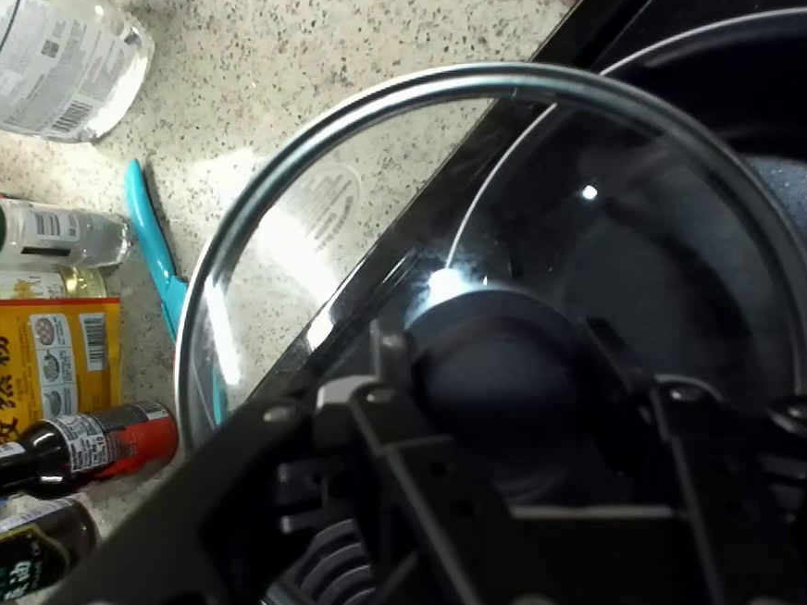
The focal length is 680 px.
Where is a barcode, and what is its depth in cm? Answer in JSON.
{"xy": [91, 319], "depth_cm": 48.7}
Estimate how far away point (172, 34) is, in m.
0.48
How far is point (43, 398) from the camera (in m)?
0.45
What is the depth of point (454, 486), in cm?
9.4
